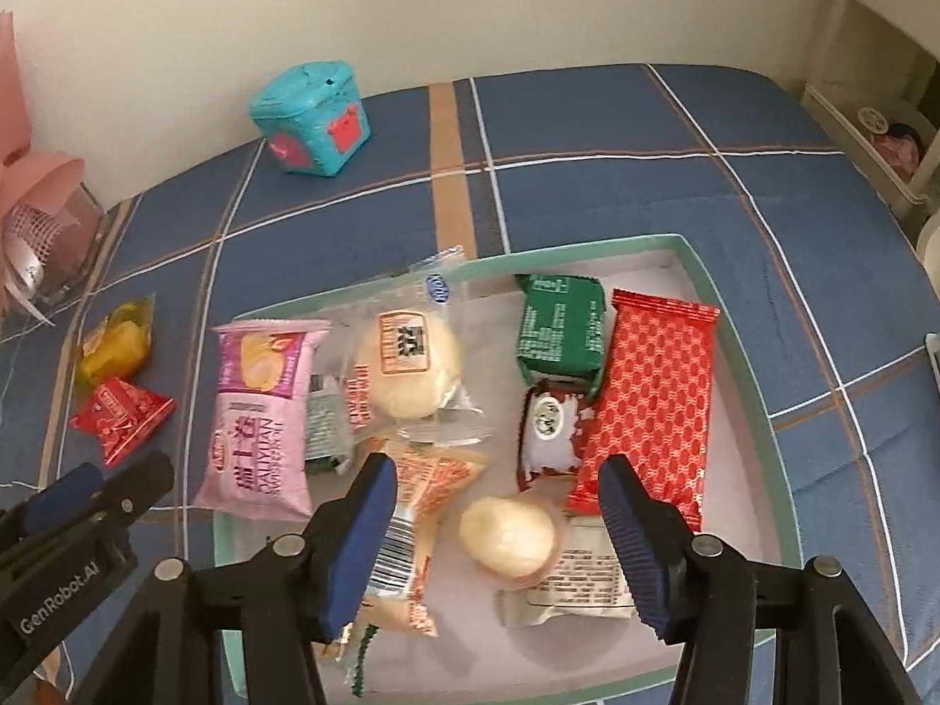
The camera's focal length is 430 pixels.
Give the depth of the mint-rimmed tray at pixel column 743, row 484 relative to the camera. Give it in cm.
19.7 cm
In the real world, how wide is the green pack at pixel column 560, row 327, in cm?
4.4 cm
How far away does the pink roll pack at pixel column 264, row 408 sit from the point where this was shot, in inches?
7.0 in
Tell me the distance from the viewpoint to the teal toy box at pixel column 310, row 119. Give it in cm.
29.0 cm
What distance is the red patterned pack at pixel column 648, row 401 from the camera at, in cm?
19.2 cm
